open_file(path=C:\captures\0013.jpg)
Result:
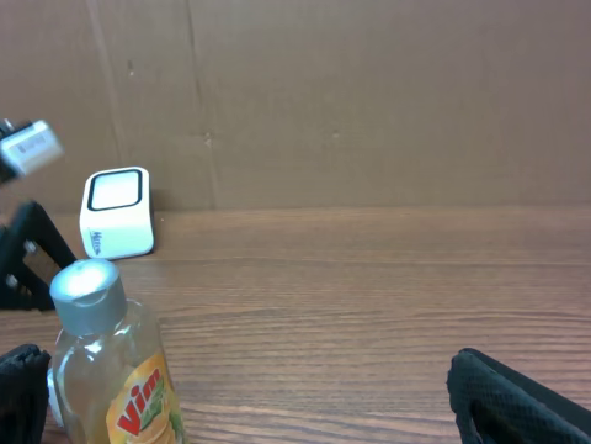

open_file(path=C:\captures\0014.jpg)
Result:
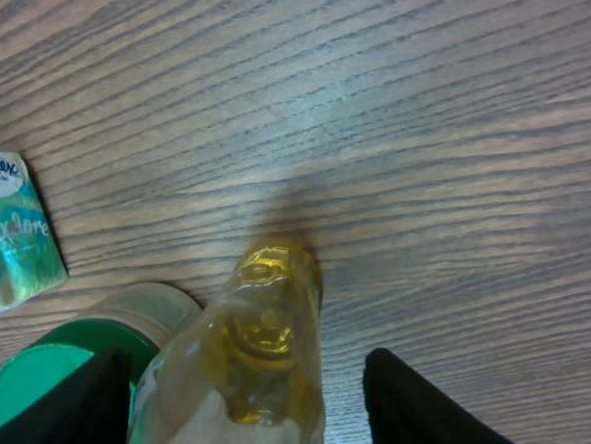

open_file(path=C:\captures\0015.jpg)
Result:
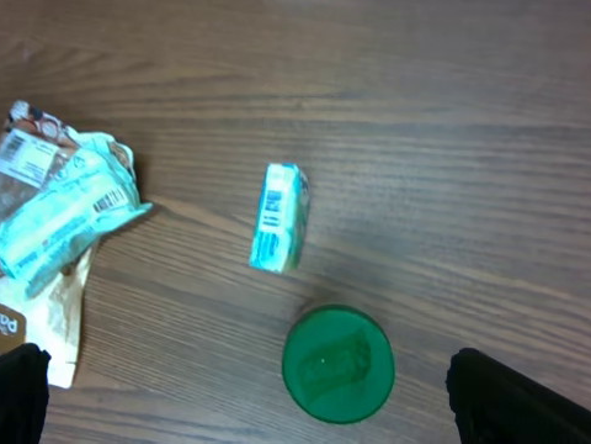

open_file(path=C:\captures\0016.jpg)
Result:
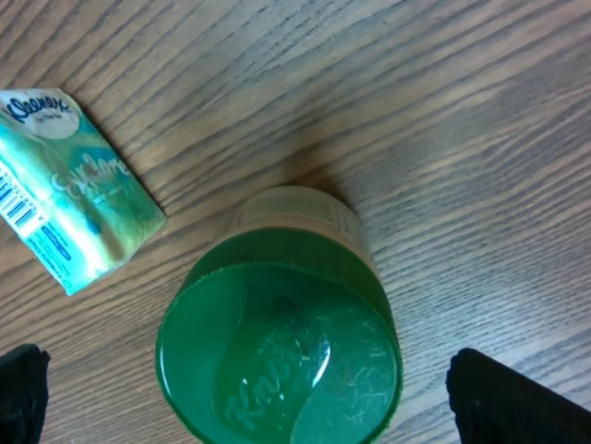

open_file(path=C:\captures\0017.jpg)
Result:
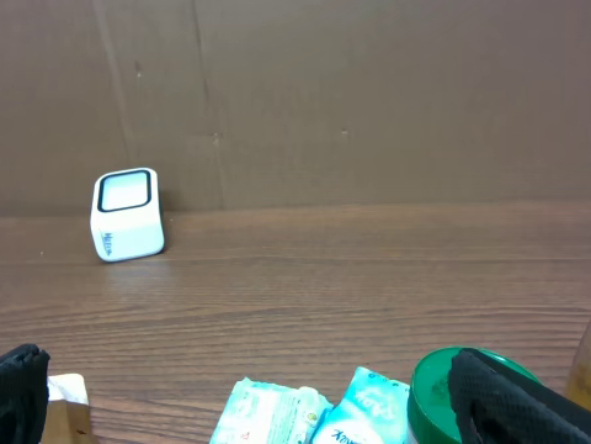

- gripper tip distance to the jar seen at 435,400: 13.3 cm.
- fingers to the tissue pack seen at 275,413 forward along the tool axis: 11.7 cm.
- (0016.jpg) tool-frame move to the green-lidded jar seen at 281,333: 0.6 cm to the right, 0.5 cm up and 0.6 cm forward.
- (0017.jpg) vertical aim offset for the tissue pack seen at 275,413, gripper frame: 15.7 cm down.
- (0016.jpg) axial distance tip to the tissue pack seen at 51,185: 5.6 cm.
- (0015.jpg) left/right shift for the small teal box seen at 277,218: 1.2 cm to the right.
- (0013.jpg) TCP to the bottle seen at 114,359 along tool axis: 7.2 cm.
